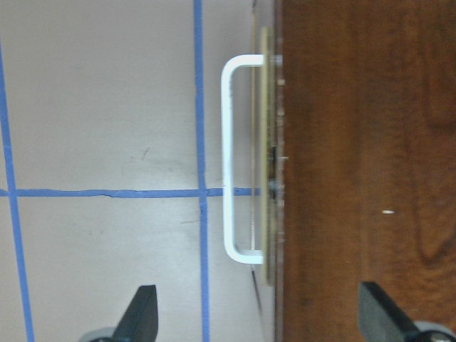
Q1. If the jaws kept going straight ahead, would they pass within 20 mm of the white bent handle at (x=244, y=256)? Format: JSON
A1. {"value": false}

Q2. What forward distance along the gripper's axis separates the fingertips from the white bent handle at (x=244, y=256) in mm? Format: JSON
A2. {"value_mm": 142}

